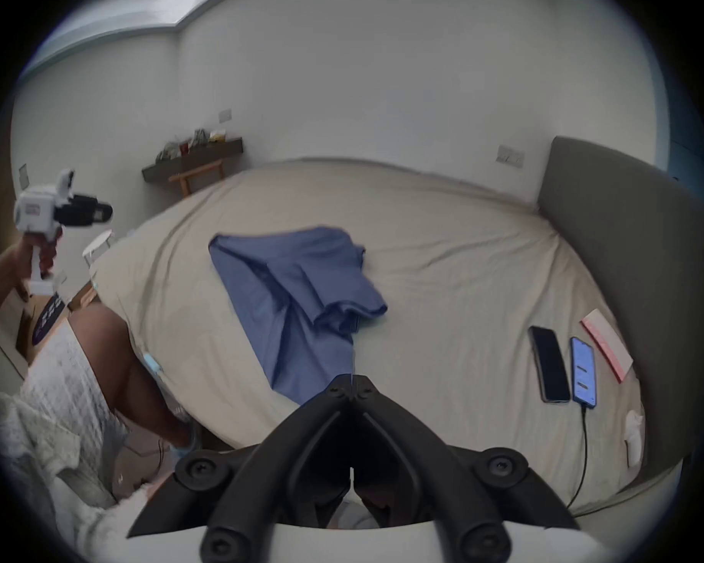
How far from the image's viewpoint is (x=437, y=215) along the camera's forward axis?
646 mm

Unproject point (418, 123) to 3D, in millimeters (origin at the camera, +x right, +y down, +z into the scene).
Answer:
(400, -947, 1051)

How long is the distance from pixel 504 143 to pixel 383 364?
1409 mm

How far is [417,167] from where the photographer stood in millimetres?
1227

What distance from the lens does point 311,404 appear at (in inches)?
3.14

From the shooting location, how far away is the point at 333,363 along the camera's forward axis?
0.282m

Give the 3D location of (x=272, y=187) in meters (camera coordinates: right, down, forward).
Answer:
(-0.357, -0.429, 0.891)

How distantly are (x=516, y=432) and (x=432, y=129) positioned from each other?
142.3cm

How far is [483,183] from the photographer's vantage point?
106.7 centimetres

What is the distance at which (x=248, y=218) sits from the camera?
64.6cm

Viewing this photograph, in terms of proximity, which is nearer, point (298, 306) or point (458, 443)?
point (458, 443)

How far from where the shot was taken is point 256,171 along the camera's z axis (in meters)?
1.204

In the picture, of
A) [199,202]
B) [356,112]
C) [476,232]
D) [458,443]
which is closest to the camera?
[458,443]

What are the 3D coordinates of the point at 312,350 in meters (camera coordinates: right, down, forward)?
(-0.056, 0.098, 0.295)

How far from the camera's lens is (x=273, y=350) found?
0.915 ft

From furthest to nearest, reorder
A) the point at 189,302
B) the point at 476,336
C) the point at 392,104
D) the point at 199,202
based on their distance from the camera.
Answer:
the point at 392,104
the point at 199,202
the point at 189,302
the point at 476,336

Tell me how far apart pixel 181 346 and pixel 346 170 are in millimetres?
1072

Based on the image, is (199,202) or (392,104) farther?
(392,104)

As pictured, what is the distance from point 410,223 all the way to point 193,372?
61.3 cm

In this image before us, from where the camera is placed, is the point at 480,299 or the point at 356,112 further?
the point at 356,112

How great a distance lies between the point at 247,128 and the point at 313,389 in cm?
197.0

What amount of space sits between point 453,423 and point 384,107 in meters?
1.493

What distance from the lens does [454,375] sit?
0.877ft
